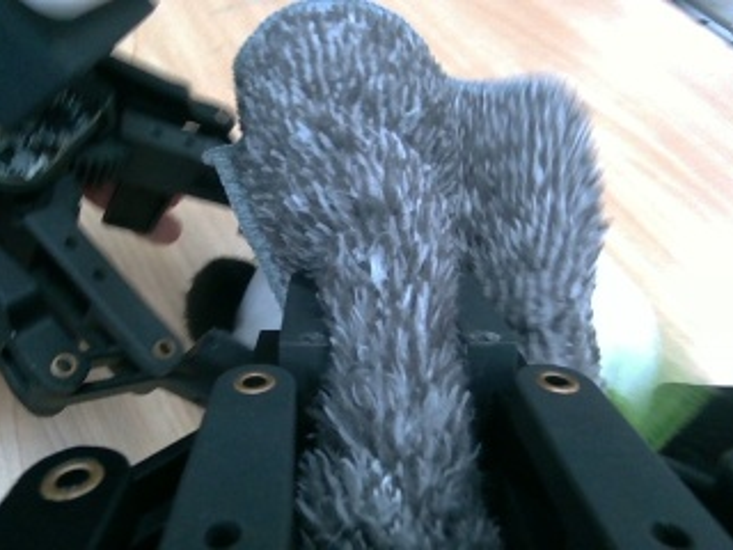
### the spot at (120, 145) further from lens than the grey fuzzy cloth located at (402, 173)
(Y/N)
Y

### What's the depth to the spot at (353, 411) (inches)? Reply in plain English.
The range from the camera to the spot at (353, 411) is 2.9 inches.

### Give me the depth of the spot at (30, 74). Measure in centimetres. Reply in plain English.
Relative to the camera, the spot at (30, 74) sits at a depth of 10.1 centimetres.

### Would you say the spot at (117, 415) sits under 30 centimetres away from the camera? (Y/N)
Y

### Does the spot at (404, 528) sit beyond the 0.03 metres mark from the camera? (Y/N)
Y

